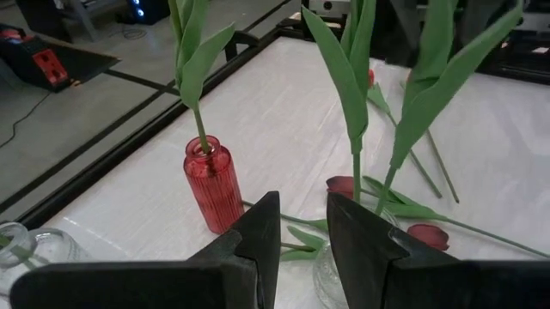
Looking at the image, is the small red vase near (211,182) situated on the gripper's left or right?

My answer: left.

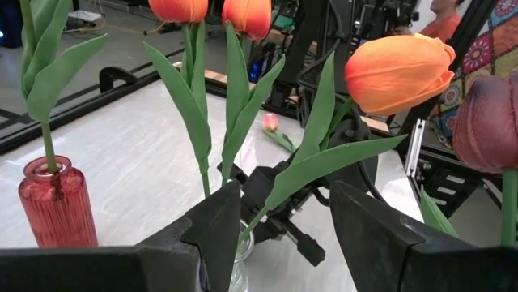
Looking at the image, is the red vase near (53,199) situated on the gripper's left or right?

My answer: left.

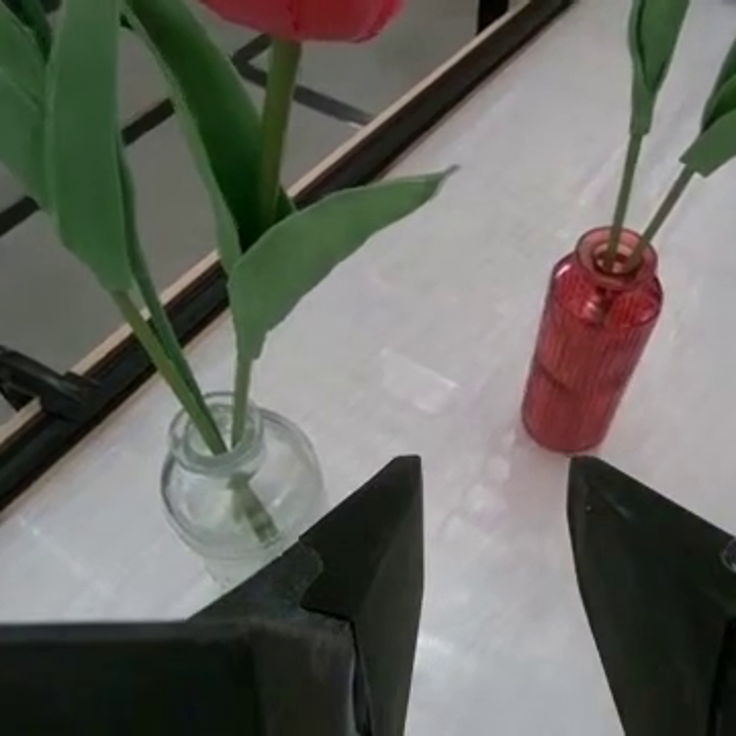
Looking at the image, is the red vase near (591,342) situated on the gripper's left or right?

My answer: right.

